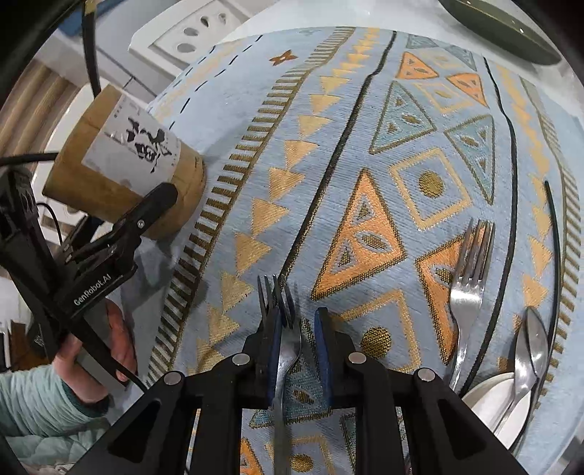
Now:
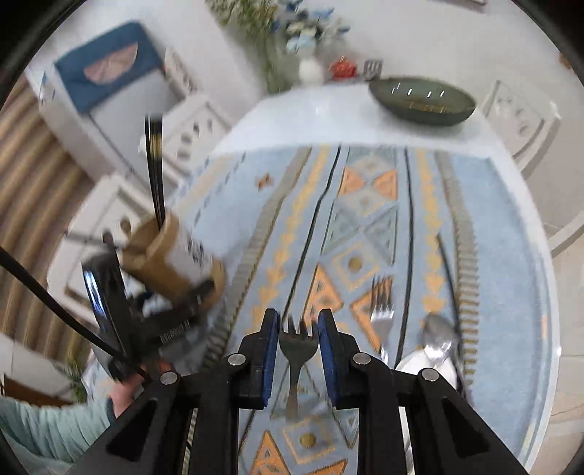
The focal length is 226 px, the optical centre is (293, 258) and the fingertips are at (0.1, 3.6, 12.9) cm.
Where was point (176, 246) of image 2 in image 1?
[105, 135]
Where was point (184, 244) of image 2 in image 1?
[121, 131]
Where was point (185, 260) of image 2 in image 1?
[123, 156]
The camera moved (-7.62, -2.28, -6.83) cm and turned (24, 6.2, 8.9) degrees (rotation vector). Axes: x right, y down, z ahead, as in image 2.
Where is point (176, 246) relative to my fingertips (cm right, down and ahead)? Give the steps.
Same point in image 1: (105, 135)
Lens distortion: too large to triangulate
Estimated depth ~ 19.1 cm
Right of the camera ~ -11.0 cm
Down from the camera ~ -1.1 cm
From the fingertips = (right, down, depth) - fingertips = (-11.0, -1.1, 19.1) - (0.1, 3.6, 12.9) = (-11.1, -4.7, 6.2) cm
Between the fingers? no
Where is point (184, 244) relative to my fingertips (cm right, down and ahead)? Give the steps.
Same point in image 1: (121, 131)
Lens distortion: too large to triangulate
Estimated depth ~ 20.0 cm
Right of the camera ~ -10.6 cm
Down from the camera ~ -1.3 cm
From the fingertips = (right, down, depth) - fingertips = (-10.6, -1.3, 20.0) - (0.1, 3.6, 12.9) = (-10.7, -4.9, 7.1) cm
Between the fingers? no
